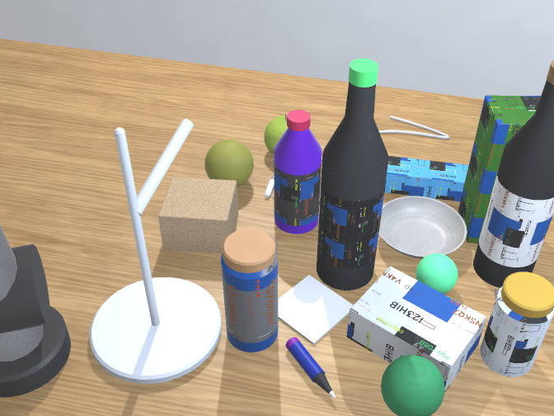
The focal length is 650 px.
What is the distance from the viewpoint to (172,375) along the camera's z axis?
0.731 metres

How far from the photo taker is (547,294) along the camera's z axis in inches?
26.61

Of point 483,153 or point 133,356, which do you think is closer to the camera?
point 133,356

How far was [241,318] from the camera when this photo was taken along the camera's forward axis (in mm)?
723

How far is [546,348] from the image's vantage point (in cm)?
76.9

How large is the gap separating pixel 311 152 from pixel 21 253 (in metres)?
0.368

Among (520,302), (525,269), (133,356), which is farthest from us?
(525,269)

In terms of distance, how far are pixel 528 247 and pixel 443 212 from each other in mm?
158

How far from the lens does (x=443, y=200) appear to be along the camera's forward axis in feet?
3.208

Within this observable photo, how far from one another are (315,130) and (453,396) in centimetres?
54.3

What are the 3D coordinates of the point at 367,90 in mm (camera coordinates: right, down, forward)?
(94, -122, 677)

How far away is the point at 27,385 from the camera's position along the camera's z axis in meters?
0.716

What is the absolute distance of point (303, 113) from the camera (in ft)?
2.746

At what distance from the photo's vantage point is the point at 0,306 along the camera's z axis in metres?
0.657

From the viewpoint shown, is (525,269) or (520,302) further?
(525,269)

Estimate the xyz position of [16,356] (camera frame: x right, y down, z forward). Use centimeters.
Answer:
(-28.2, 16.0, 71.7)

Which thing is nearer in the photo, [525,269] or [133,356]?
[133,356]

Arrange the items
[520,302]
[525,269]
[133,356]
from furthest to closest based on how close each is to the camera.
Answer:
1. [525,269]
2. [133,356]
3. [520,302]

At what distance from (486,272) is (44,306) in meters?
0.538

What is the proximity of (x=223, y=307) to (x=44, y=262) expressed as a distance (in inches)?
10.01

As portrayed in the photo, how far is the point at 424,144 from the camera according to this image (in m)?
1.087

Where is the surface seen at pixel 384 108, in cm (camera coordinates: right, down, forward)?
(19.4, -17.9, 117.3)

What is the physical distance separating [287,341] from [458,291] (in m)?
0.240
